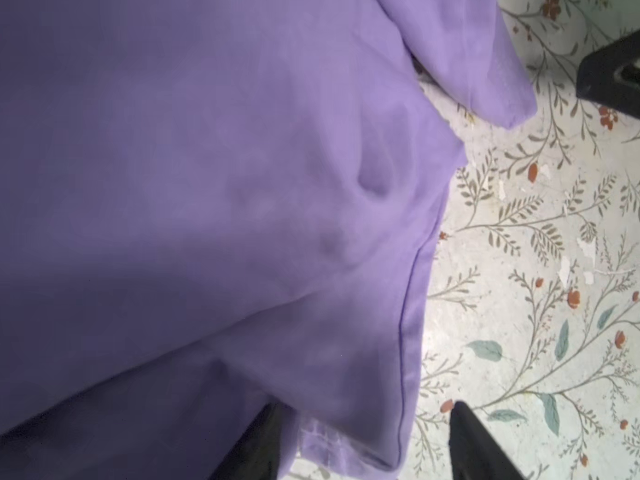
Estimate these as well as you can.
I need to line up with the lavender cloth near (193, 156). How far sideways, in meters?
Just about 0.041 m to the left.
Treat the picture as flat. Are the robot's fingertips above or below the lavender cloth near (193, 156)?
The robot's fingertips appear below the lavender cloth near (193, 156) in the picture.
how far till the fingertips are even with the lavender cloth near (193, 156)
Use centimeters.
It's 1.7 cm.
